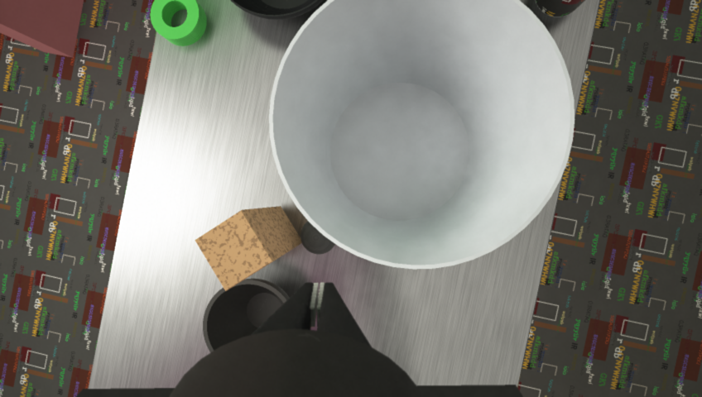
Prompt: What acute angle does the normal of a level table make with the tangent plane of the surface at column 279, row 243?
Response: 0°

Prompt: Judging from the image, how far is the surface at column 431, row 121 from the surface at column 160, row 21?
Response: 34.7 cm

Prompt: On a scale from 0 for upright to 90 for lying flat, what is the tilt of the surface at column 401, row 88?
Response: 90°

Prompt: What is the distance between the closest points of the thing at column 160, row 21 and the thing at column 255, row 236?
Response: 23.2 cm

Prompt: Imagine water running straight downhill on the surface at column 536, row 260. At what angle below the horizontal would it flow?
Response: 0°

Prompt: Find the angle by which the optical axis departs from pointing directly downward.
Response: 4°

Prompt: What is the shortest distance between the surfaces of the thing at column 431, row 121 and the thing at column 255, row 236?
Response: 5.8 cm

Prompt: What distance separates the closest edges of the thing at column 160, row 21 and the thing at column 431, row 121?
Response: 19.7 cm

